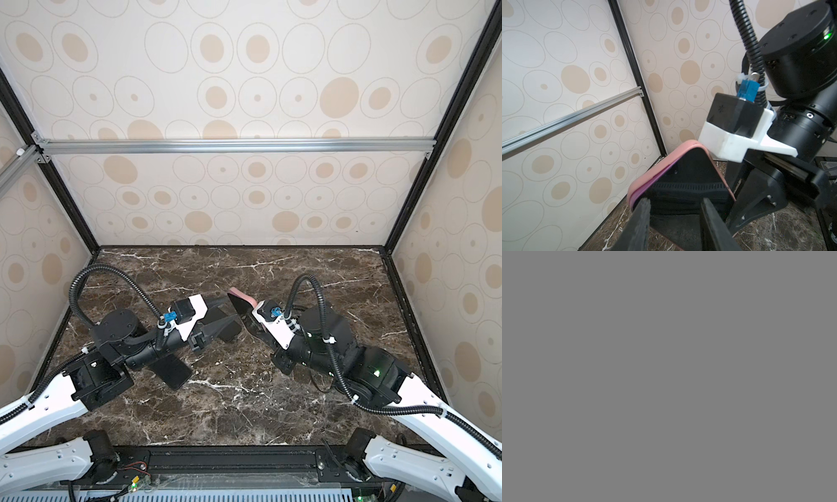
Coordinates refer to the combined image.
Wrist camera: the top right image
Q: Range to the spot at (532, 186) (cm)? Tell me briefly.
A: Somewhere near 47.6 cm.
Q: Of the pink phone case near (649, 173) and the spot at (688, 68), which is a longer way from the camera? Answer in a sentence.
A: The farther one is the spot at (688, 68).
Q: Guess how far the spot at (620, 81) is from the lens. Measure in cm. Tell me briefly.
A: About 76.2 cm from the camera.
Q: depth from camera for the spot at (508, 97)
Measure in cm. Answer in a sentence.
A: It's about 44.1 cm away.
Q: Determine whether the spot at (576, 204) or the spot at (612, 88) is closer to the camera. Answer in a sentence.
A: The nearer one is the spot at (576, 204).
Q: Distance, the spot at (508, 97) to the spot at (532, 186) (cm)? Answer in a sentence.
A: It's about 27.1 cm.
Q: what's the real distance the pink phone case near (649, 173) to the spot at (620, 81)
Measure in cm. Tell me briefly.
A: About 74.3 cm.
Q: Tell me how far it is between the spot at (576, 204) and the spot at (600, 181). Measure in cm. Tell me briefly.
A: Around 11.4 cm, point to point.
